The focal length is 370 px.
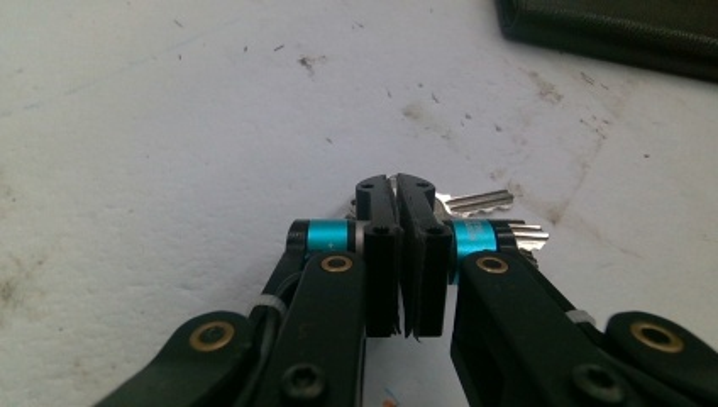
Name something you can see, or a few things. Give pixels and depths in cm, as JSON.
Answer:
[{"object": "black case", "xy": [610, 29], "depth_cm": 18.9}]

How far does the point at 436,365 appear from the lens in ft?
0.34

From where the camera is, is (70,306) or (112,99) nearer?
(70,306)

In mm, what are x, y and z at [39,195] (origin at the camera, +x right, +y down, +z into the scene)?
(-97, -2, 111)

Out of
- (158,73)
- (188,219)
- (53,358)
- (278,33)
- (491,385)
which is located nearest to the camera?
(491,385)

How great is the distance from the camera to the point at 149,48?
0.491 ft

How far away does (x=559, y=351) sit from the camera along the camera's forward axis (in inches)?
2.02

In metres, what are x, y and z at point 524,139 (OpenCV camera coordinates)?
(0.072, -0.028, 0.160)

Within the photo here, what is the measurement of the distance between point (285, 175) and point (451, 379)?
83mm

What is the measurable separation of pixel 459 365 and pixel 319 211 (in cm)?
6.8

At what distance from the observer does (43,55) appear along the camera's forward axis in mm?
138

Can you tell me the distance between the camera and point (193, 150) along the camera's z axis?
0.421ft

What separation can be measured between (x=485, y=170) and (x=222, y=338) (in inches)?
4.73

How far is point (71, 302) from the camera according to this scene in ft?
0.32

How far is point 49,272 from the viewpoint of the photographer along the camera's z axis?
10.0 cm

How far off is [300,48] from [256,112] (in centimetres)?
4.4

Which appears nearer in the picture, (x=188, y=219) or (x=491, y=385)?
(x=491, y=385)

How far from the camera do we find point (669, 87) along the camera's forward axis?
0.20m
